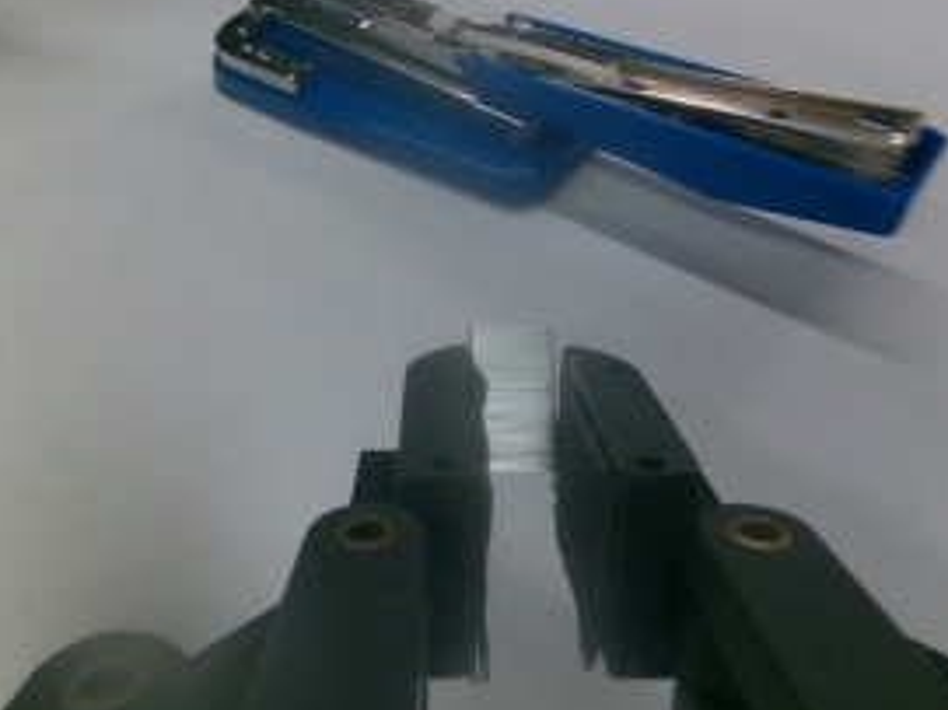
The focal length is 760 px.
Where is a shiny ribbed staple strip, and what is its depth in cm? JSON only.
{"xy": [512, 348], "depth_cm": 10.4}
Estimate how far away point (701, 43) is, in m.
0.240
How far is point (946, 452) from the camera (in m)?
0.150
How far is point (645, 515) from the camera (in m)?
0.073
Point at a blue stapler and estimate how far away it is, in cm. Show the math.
Location: (480, 103)
Edge pixels: (547, 193), (588, 37)
Apparent span = sqrt((588 - 547)^2 + (193 - 37)^2) = 161 px
Physical span ≈ 4.0 cm
Distance from the camera = focal length * physical span / apparent span = 760 * 4.0 / 161 = 18.9 cm
